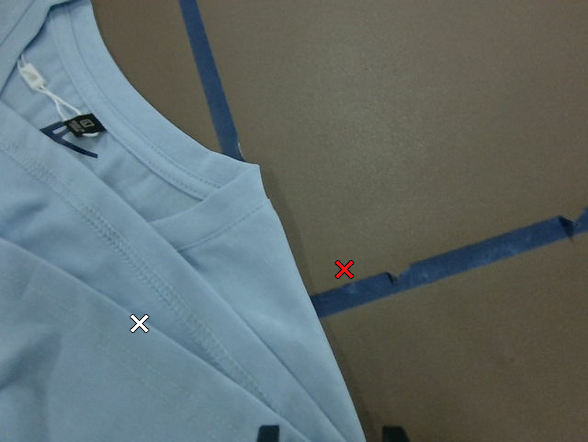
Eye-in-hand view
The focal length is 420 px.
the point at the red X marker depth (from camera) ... 7.2in
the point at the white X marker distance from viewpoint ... 7.0in
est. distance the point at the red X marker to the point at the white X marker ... 3.5in
